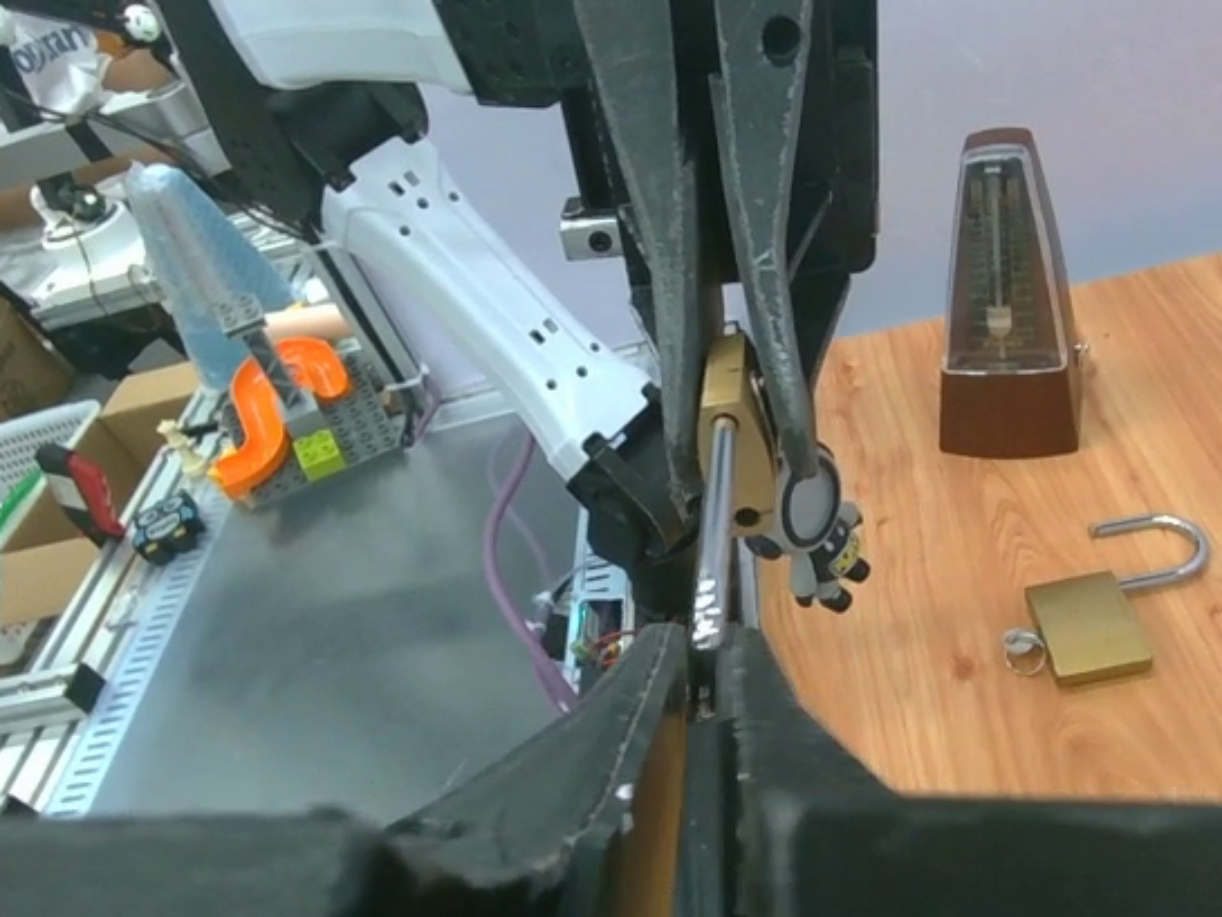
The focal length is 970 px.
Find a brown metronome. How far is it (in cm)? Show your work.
Pixel: (1010, 371)
Opposite edges: (1009, 459), (1023, 129)
Size in the image = √((1023 − 1009)² + (459 − 129)²) = 330 px
Physical size ≈ 20.8 cm
Depth = focal length × physical size / size in the image = 970 × 20.8 / 330 = 61.1 cm
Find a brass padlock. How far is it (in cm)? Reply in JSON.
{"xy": [1088, 644], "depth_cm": 51.9}
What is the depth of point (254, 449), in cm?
80.7
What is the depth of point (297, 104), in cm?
46.6
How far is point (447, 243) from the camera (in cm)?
50.1
